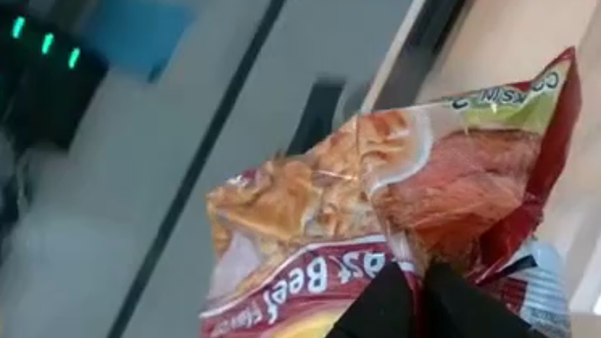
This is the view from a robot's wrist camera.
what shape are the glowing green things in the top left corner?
short, narrow bars
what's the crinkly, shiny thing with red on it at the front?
it's a packet of beef flavor instant noodles, seen upside down.
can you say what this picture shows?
a dark gripper is at a crinkled red and orange food packet, with a blurry grey surface and a dark thing with green lights behind it.
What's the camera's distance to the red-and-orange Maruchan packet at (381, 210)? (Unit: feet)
0.4
